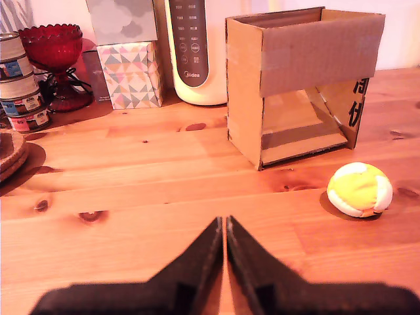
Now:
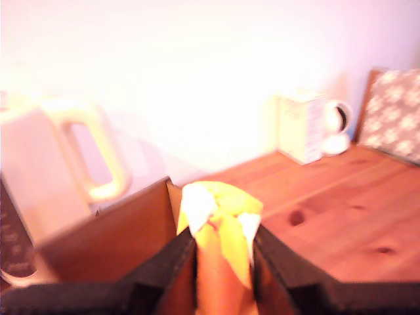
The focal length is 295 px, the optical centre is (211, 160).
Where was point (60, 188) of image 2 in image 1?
[229, 13]
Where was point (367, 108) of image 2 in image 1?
out of view
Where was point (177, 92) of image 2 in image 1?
out of view
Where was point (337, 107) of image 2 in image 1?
out of view
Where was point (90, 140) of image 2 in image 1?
out of view
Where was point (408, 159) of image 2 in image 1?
out of view
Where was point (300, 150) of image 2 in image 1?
out of view
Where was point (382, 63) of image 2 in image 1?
out of view
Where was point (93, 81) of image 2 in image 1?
out of view
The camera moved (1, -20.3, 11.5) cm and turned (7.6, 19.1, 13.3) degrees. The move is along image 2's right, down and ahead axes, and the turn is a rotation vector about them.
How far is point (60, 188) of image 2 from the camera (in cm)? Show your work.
Same point in image 1: (229, 13)
Lens distortion: small
Without the rotation = (229, 13) rotated by (-7.6, -19.1, -13.3) degrees = (101, 64)
Parallax in y = 64 − 188 = -124 px
Pixels from centre = 64 − 160 = -96 px
Depth = (focal length × move down − pixels from centre × move ahead) / parallax = (295 × (-20.3) − (-96) × 11.5) / (-124) = (-5988.5 − (-1104)) / (-124) = -4884.5 / (-124) = 39.4 cm
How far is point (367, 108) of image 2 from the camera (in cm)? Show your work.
Same point in image 1: out of view, so can't triangulate
Estimated depth ≈ 70.8 cm
